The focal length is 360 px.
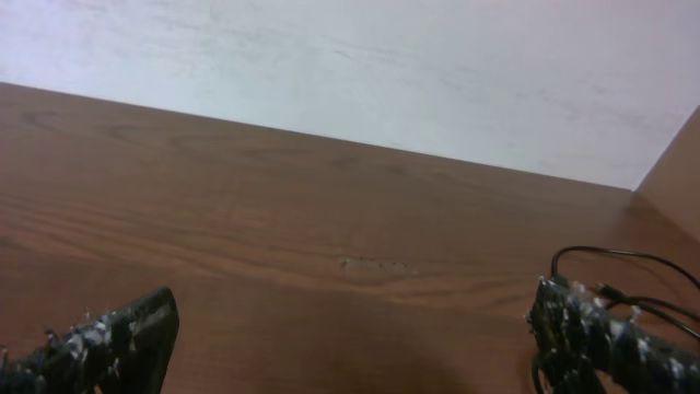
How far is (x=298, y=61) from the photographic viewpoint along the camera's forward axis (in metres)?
0.541

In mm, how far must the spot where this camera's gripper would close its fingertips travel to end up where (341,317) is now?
218

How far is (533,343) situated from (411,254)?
139mm

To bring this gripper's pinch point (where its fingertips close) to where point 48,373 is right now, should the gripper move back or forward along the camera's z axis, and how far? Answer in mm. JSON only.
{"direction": "back", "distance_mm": 36}

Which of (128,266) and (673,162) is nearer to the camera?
(128,266)

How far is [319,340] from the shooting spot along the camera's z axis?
0.279 meters

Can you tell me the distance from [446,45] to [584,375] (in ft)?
1.756

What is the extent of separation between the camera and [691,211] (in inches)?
22.14

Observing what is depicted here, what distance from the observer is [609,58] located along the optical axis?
540 mm

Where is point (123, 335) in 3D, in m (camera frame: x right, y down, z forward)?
(-0.047, 0.029, 0.073)

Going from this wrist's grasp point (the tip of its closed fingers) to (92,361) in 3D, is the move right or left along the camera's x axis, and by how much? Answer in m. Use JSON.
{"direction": "left", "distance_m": 0.047}

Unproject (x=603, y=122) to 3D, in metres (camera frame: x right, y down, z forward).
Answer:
(0.432, -0.124, 0.592)

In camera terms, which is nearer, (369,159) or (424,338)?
(424,338)

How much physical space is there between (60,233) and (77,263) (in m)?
0.047

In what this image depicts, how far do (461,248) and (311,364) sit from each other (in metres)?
0.229

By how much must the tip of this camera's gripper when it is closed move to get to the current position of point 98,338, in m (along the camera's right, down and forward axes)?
(-0.048, -0.007, -0.026)

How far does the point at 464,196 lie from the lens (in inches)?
20.69

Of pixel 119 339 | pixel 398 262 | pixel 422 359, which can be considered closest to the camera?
pixel 119 339

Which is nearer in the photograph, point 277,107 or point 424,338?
point 424,338

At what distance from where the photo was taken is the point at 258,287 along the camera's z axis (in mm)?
313

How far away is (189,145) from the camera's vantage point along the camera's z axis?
50.7 centimetres

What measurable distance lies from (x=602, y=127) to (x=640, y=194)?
0.548 ft

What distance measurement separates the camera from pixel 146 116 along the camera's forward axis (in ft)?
1.836

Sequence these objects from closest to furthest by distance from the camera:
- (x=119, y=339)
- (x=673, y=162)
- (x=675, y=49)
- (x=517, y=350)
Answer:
(x=119, y=339) < (x=517, y=350) < (x=675, y=49) < (x=673, y=162)

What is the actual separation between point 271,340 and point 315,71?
41.1 centimetres

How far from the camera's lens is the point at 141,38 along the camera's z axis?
52.4 centimetres

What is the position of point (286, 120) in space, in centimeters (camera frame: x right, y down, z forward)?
(-10.1, -12.4, 59.2)
